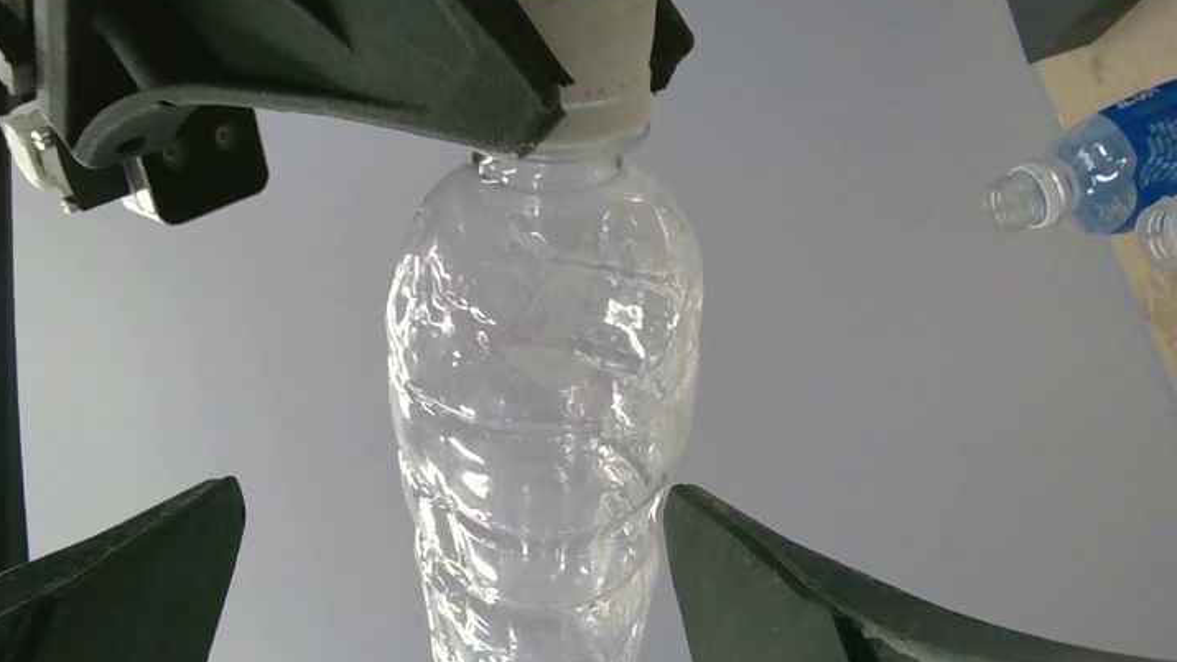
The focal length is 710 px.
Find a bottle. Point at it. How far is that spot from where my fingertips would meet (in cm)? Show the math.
Where the fingertips would meet: at (452, 497), depth ≈ 14.8 cm
Bottle: at (1107, 172), depth ≈ 31.4 cm
Ahead = object depth − fingertip depth = 31.4 − 14.8 = 16.6 cm
Right of the fingertips ≈ 28.4 cm
Down from the fingertips ≈ -11.7 cm
Straight-line distance = √(ahead² + right² + down²) = √(16.6² + 28.4² + (-11.7)²) = 34.9 cm
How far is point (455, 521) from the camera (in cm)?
14.7
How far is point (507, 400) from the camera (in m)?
0.127
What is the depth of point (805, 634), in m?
0.085
